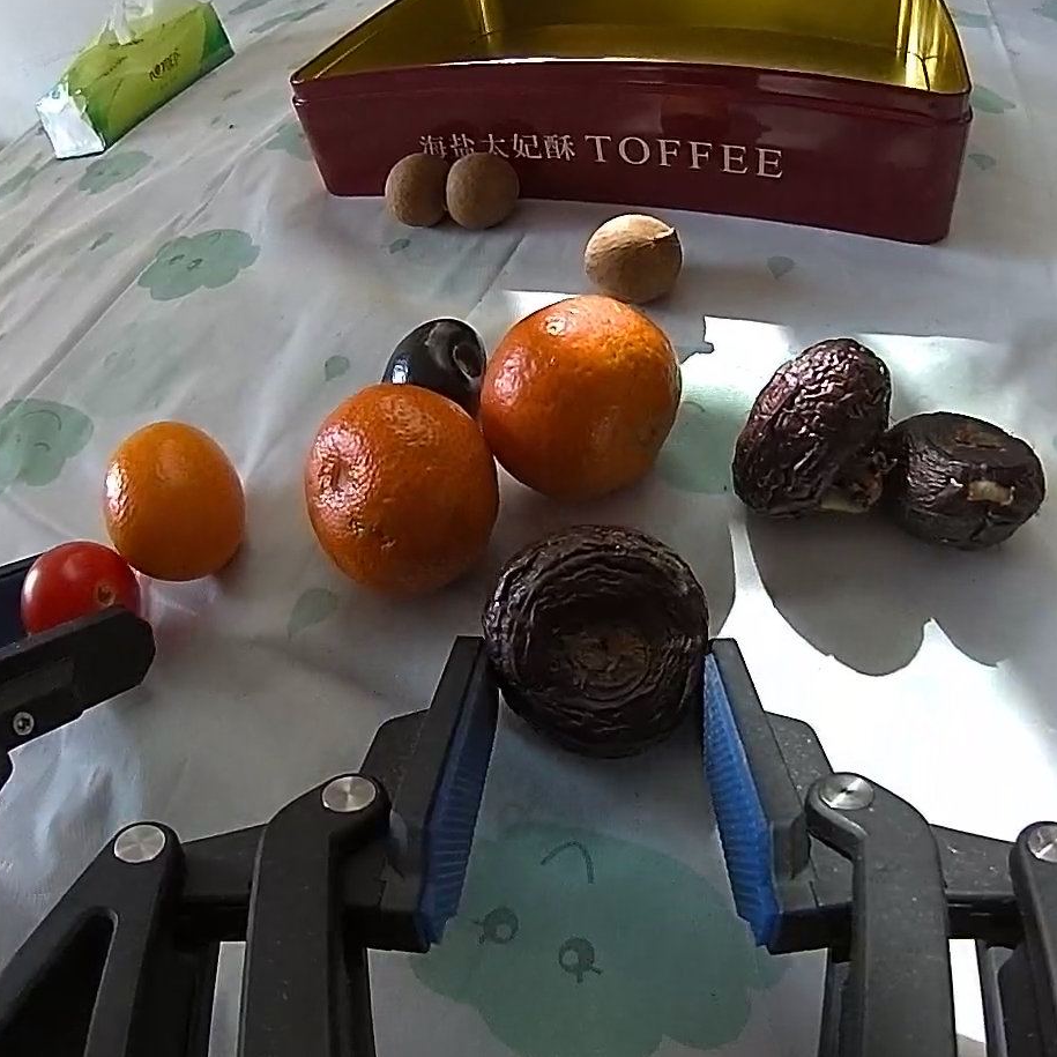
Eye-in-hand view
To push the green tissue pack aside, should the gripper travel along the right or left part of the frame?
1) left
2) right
1)
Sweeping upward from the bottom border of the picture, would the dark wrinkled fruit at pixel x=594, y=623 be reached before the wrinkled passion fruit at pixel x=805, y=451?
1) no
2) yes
2)
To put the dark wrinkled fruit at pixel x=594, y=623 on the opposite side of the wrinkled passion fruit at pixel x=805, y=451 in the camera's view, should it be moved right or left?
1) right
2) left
1)
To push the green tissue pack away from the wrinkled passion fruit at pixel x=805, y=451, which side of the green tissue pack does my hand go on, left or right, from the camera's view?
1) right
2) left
1)
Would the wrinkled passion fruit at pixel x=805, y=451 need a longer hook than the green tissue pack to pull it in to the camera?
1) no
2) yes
1)
